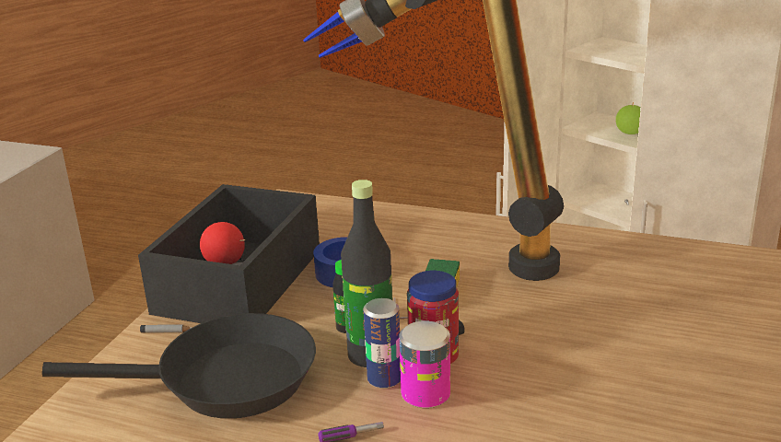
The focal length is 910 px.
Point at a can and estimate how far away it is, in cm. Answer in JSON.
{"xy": [382, 343], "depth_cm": 133.7}
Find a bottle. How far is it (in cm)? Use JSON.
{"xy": [363, 269], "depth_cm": 134.9}
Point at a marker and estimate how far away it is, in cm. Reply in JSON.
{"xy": [163, 328], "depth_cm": 153.2}
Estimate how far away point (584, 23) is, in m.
2.459
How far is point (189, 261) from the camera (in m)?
1.514
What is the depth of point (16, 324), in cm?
274.9
